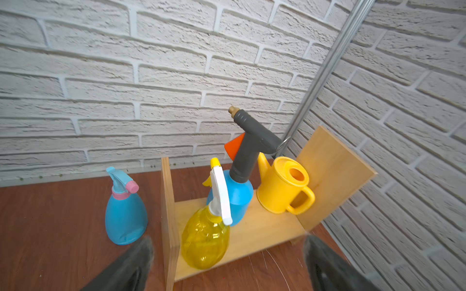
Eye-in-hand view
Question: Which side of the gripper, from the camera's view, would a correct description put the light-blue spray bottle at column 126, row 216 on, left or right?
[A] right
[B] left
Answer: B

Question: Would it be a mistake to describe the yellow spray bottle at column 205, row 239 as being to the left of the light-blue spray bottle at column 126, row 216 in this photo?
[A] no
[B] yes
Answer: B

